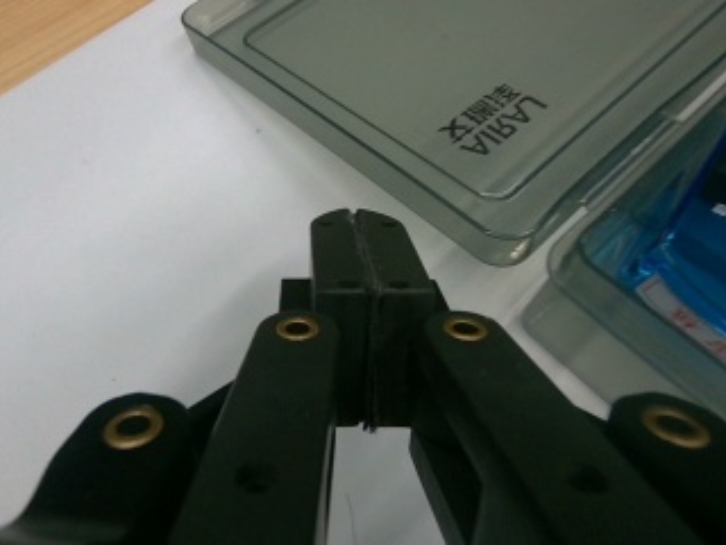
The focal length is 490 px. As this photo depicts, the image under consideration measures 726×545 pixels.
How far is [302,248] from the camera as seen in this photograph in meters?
0.136

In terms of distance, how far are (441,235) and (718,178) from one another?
0.208ft

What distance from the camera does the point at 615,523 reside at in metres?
0.048

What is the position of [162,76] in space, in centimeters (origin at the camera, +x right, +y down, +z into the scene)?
(-6.9, -6.7, 16.2)

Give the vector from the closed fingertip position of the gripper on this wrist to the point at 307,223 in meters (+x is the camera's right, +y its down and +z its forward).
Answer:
(-0.016, -0.020, 0.026)

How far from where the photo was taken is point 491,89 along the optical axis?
159mm

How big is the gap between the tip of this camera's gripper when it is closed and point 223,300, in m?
0.041

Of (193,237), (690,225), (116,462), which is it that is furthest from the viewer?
(193,237)

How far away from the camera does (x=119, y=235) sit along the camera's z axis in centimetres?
13.6

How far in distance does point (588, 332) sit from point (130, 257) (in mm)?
118

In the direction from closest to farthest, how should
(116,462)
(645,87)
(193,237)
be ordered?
(116,462) < (193,237) < (645,87)

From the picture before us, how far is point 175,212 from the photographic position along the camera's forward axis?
0.458 feet

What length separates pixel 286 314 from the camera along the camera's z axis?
8.2 centimetres

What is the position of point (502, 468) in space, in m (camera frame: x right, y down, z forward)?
(0.015, 0.022, 0.056)

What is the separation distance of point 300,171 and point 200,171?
3.1cm

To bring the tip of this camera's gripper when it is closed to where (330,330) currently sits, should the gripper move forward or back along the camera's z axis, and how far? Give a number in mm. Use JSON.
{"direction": "back", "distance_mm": 35}

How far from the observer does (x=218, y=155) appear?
0.148m

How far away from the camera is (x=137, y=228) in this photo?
137 millimetres

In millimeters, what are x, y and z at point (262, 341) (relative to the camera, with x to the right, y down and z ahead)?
(-16, 11, 74)

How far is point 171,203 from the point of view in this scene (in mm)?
141

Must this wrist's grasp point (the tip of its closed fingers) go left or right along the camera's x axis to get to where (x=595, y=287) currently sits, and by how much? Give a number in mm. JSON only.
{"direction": "right", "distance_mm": 45}

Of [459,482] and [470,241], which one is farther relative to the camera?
[470,241]

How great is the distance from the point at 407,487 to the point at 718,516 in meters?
0.069

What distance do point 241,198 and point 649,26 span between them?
0.146 m

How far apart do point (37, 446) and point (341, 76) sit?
0.138 meters

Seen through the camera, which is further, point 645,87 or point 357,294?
point 645,87

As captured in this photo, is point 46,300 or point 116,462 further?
point 46,300
